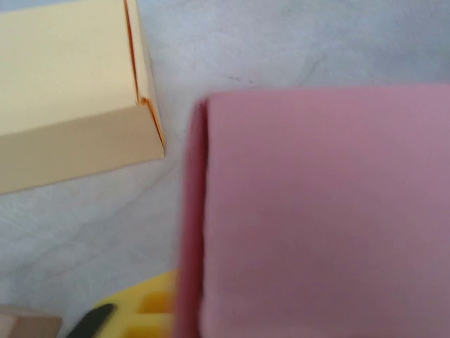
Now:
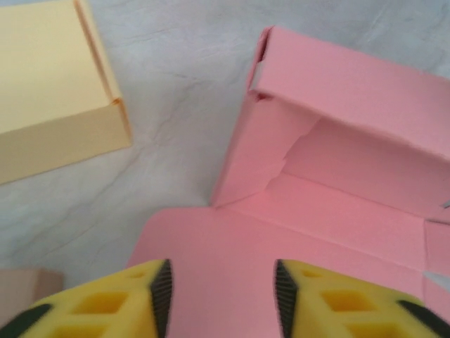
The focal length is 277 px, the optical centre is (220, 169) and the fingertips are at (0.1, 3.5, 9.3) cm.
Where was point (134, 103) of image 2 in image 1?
[176, 109]
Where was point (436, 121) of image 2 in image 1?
out of view
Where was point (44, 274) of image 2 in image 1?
[24, 319]
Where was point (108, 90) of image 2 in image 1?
[137, 89]
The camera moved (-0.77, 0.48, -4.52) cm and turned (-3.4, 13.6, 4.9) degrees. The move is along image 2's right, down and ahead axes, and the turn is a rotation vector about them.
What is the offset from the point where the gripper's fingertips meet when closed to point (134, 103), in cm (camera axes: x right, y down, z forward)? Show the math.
In image 1: (176, 109)
Lens distortion: small
Corrected for the turn = (176, 109) rotated by (3.4, -13.6, -4.9) degrees = (97, 94)
Parallax in x = 97 - 134 = -37 px
Pixels from centre = 97 - 220 = -123 px
Depth = (focal length · move right - pixels from centre · move ahead) / parallax = (277 · (-0.77) - (-123) · (-4.52)) / (-37) = (-213.29 - 555.96) / (-37) = -769.25 / (-37) = 20.8 cm
Right of the camera = (x - centre x) · depth / focal length = (134 - 220) · 20.8 / 277 = -6.5 cm
Down from the camera = (y - centre y) · depth / focal length = (103 - 169) · 20.8 / 277 = -5.0 cm
Offset = (right, down, depth) - fingertips = (-6.5, -5.0, 20.8) - (0.1, 3.5, 9.3) = (-6.6, -8.5, 11.5) cm
Between the fingers? no
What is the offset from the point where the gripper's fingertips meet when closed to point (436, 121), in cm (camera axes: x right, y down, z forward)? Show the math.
In image 1: out of view, so can't triangulate
Depth by eye ≈ 10.5 cm
Right of the camera = (x - centre x) · depth / focal length = (436 - 220) · 10.5 / 277 = 8.2 cm
Down from the camera = (y - centre y) · depth / focal length = (121 - 169) · 10.5 / 277 = -1.8 cm
Offset = (right, down, depth) - fingertips = (8.2, -1.8, 10.5) - (0.1, 3.5, 9.3) = (8.1, -5.3, 1.2) cm
Between the fingers? no
